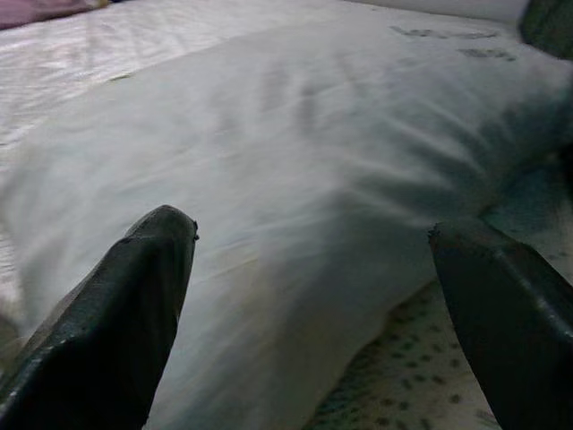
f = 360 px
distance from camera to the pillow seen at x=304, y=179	8 inches
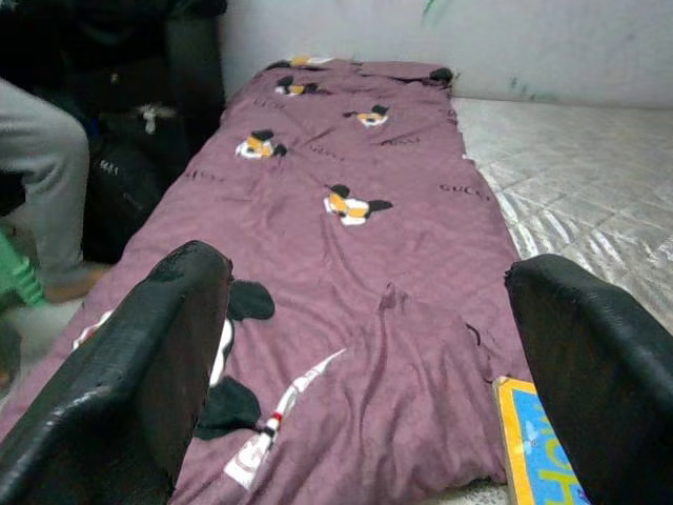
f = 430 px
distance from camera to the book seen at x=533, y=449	16 inches
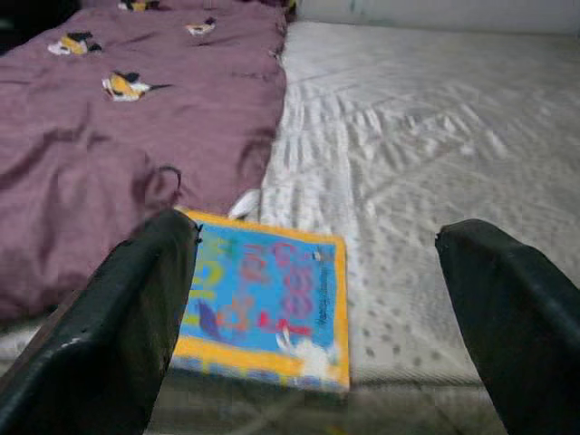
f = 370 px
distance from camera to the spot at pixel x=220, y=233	15 inches
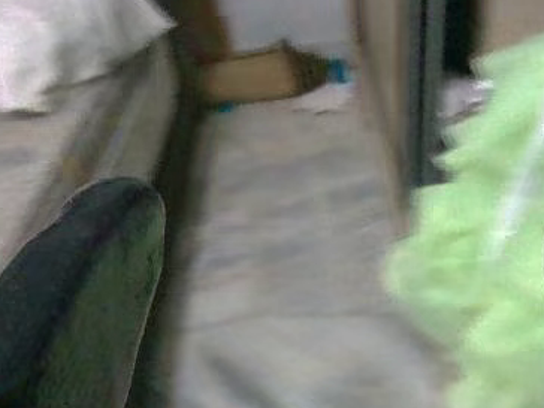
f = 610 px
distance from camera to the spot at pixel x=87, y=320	3 inches
